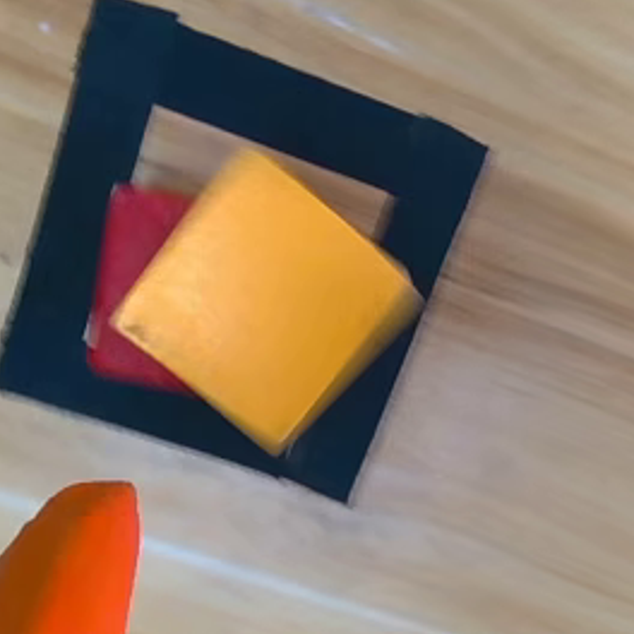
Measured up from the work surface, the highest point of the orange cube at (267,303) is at 8 centimetres.
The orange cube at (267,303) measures 4 centimetres across.
